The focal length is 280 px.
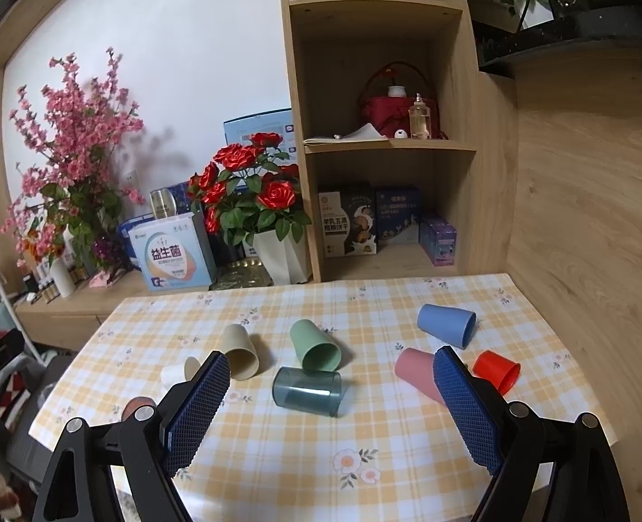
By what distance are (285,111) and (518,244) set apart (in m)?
0.794

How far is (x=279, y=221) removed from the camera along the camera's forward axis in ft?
2.060

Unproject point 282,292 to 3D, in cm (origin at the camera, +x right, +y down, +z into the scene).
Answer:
(-10.2, 8.3, 73.0)

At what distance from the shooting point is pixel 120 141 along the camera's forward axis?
925mm

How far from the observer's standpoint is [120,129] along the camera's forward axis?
28.87 inches

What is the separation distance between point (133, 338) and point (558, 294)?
103.2 centimetres

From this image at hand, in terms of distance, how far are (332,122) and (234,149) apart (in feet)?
1.302

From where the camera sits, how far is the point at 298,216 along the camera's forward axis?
64.5cm

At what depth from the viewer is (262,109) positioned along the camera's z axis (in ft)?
2.896

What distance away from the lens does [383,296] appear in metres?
0.665

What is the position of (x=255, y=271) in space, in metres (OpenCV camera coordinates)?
(-0.218, 0.035, 0.916)

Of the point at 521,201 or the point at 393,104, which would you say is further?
the point at 393,104

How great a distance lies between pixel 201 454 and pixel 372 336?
0.387 metres

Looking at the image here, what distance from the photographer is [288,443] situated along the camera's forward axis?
34.4 centimetres

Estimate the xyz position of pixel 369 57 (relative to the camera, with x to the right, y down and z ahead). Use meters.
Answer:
(0.156, -0.690, 0.752)

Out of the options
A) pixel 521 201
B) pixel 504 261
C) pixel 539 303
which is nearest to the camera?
pixel 539 303

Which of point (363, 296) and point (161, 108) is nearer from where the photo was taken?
point (363, 296)

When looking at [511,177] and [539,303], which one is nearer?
[539,303]

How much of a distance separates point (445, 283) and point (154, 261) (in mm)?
907

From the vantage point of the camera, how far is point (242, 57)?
0.790 metres

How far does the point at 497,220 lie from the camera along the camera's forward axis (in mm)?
634

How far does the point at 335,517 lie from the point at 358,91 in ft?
3.458

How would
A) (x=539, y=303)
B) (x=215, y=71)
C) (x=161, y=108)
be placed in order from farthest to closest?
(x=161, y=108) > (x=215, y=71) > (x=539, y=303)
